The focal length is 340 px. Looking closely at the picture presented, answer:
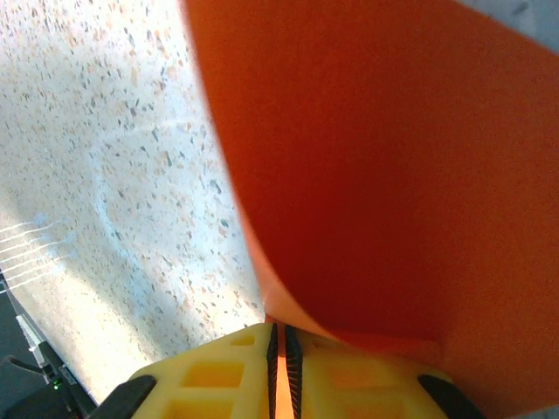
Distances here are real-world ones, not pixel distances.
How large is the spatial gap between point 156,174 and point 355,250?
0.239ft

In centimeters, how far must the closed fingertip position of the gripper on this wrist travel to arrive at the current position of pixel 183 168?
5.7

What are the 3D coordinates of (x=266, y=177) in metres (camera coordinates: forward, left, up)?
(0.077, 0.003, 0.008)

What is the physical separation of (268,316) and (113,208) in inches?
3.59

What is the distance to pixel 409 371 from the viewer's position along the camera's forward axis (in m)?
0.06

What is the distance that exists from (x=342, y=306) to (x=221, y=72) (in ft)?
0.19

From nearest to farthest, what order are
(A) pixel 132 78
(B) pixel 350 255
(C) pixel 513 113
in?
(C) pixel 513 113 < (B) pixel 350 255 < (A) pixel 132 78

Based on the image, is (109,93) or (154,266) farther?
(154,266)

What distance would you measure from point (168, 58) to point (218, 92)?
0.83 inches

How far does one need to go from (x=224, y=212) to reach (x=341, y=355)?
4.7cm

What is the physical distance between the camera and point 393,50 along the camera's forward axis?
5.2cm

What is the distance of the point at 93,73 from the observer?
11.7cm

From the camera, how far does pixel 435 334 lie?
2.50 inches

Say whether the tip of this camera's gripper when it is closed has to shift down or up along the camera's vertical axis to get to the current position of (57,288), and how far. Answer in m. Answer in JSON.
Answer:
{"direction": "down", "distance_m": 0.032}

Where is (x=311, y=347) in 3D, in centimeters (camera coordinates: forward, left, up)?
(7.4, -0.7, -2.9)

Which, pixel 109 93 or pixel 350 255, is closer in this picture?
pixel 350 255

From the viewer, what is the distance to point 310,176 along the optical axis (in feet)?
0.23

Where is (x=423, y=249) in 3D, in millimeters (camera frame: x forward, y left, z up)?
(60, -25, -6)

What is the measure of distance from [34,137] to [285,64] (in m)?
0.18

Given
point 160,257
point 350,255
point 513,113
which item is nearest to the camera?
point 513,113

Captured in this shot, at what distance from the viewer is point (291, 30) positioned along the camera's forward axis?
0.202 feet

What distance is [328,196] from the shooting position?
2.69 inches

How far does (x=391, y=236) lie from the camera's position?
0.206 feet

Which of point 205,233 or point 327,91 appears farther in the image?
point 205,233

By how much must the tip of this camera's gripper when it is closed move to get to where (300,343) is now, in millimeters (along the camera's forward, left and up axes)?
(-15, -3, 5)

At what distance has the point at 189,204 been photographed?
0.10 meters

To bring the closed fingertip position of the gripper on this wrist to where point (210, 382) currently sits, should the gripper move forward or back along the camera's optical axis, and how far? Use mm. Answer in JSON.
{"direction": "back", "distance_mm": 22}
